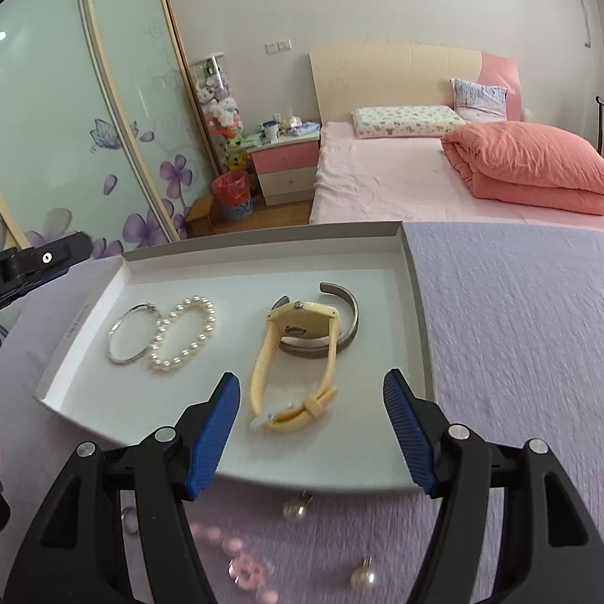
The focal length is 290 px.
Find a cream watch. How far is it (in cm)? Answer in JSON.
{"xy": [301, 318], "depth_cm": 18.1}
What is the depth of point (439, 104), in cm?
147.9
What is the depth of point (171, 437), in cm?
7.0
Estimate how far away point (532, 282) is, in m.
0.206
